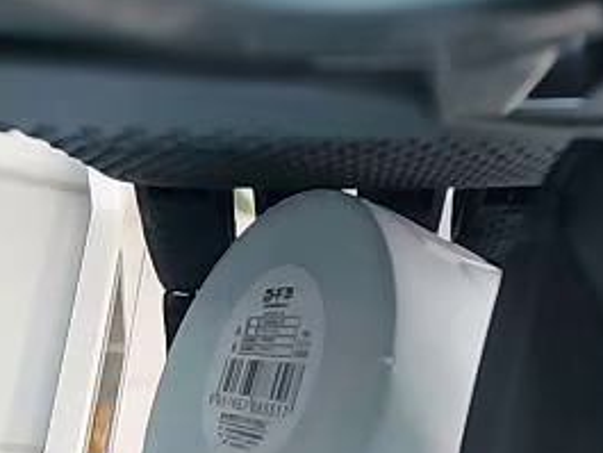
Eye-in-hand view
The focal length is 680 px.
which nearer the surface at (87, 267) vs the surface at (419, 251) - the surface at (419, 251)
the surface at (303, 39) z-depth - 2.1 inches
the surface at (494, 42) distance from lens - 2.1 inches
farther from camera (the surface at (96, 319) vs the surface at (333, 128)) - the surface at (96, 319)
